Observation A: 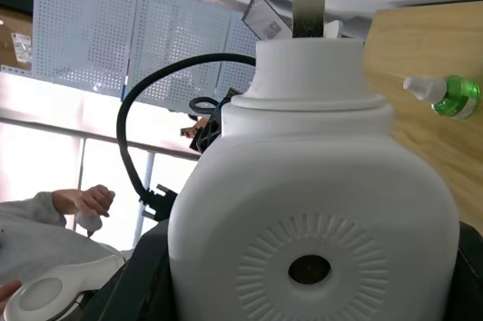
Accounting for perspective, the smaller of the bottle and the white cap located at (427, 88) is the white cap.
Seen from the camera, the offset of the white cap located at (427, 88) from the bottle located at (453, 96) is 3.3 cm left, 0.7 cm up and 0.7 cm back.
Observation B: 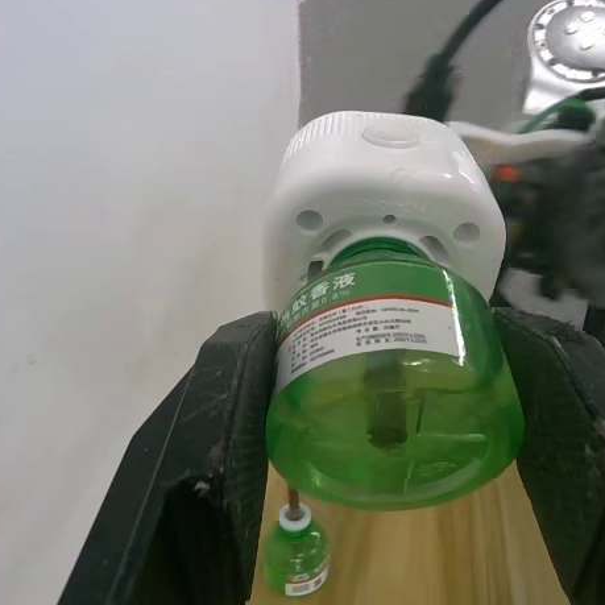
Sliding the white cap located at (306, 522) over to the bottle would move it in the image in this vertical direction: up.
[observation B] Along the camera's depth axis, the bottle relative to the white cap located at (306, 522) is closer.
